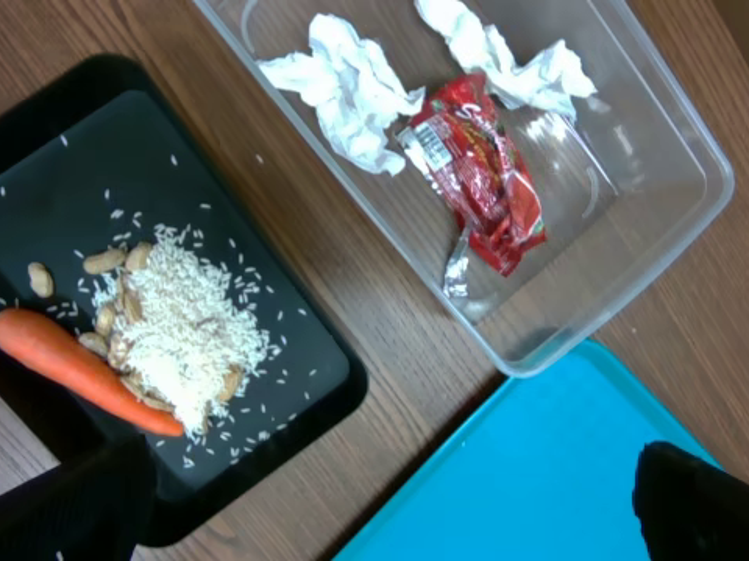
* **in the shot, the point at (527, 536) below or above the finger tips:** below
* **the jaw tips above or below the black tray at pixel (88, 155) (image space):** below
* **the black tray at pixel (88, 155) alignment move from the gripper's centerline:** left by 0.204 metres / up by 0.002 metres
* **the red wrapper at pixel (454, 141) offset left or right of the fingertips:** right by 0.039 metres
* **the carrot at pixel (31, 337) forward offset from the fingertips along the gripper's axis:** 0.191 metres
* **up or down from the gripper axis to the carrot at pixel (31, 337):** down
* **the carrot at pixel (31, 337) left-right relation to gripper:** left
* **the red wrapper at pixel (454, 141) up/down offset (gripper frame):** up by 0.006 metres
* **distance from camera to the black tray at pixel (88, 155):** 0.330 metres
